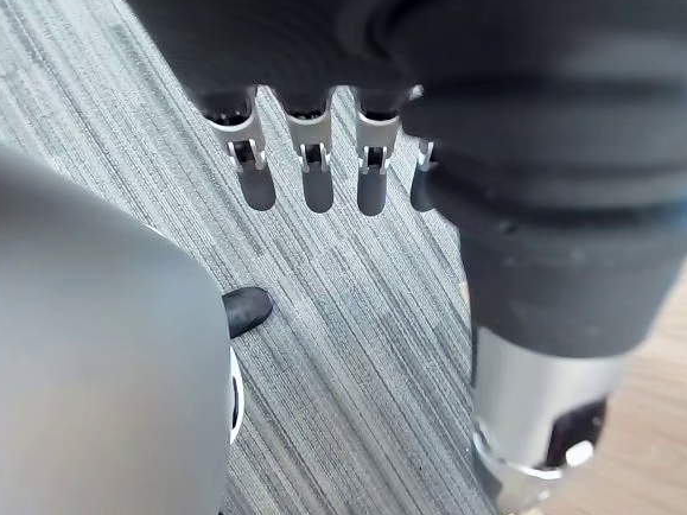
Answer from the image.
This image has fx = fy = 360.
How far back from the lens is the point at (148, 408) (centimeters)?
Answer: 10.9 cm
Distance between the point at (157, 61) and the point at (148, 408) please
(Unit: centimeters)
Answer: 67.2 cm
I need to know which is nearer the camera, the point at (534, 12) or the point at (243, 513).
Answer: The point at (534, 12)
